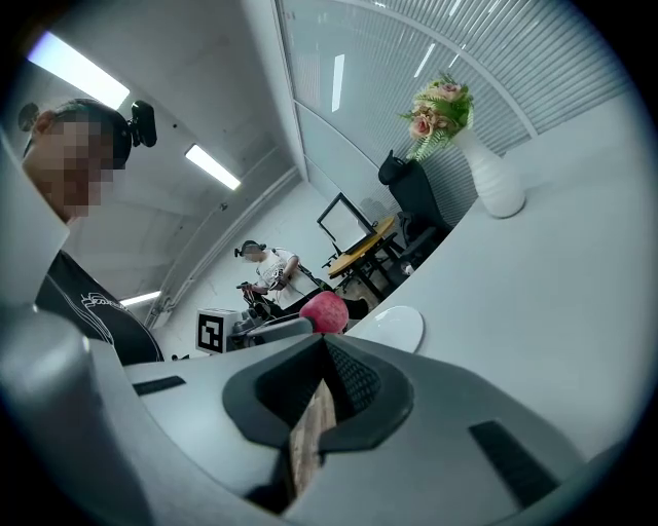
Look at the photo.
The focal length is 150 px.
<question>How much extra distance from the camera does the point at (262, 180) have compared with the spot @ (326, 311)? In centimeters, please. Reply in plain English.</question>
<answer>Roughly 331.7 centimeters farther from the camera.</answer>
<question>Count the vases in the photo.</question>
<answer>There is one vase.</answer>
<question>the depth at the point at (465, 313)? In centimeters, please. Reply in plain English.</question>
<answer>It's about 18.2 centimeters away.</answer>
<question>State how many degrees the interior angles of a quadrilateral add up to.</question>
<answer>The interior angles of a quadrilateral add up to 360 degrees.</answer>
<question>how far away is the point at (240, 336) from the camera in this shot
In centimeters, please. Reply in plain English.</question>
<answer>Around 18.9 centimeters.</answer>
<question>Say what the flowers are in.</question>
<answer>The flowers are in a white vase.</answer>
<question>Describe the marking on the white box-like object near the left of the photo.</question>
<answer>It has a black and white square marker pattern, like a fiducial tag.</answer>
<question>Which is nearer in depth, the point at (247, 220) or the point at (363, 181)? Reply in plain English.</question>
<answer>the point at (363, 181)</answer>
